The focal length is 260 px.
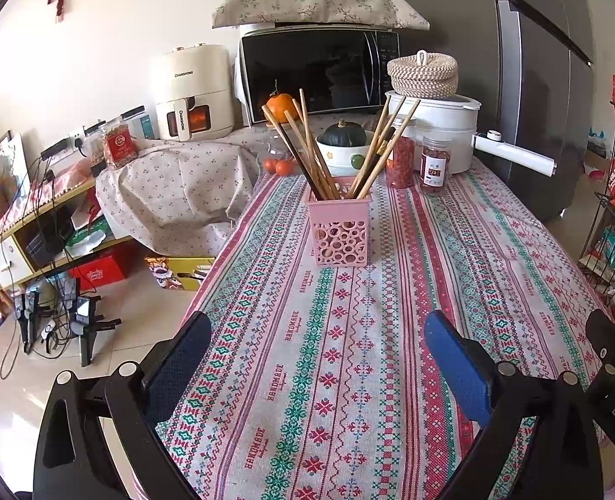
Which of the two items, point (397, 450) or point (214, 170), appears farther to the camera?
point (214, 170)

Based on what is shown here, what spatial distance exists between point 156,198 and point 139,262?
463mm

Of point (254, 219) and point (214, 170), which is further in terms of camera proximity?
point (214, 170)

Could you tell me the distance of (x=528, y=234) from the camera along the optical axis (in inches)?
14.00

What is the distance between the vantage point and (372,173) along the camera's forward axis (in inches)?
11.77

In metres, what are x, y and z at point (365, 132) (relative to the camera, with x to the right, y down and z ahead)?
(0.139, -0.285, 0.588)

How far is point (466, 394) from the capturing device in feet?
0.220

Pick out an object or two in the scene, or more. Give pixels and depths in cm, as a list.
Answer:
- microwave [315, 73]: 60.5 cm
- white bowl [341, 161]: 54.7 cm
- pink perforated holder [339, 225]: 32.3 cm
- white pot [443, 129]: 46.9 cm
- patterned cloth [353, 347]: 26.1 cm

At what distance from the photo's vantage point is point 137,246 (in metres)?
0.998

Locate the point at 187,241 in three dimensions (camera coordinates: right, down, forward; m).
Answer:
(-0.397, -0.027, 0.807)

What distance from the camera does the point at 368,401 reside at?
0.208 metres

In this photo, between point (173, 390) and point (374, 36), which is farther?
point (374, 36)

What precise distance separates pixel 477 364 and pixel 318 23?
0.791m

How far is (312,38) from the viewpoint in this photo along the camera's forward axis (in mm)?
536

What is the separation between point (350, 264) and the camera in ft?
1.174

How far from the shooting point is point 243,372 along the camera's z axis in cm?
24.7

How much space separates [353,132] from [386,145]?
284 millimetres

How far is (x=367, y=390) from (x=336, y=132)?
0.528 metres
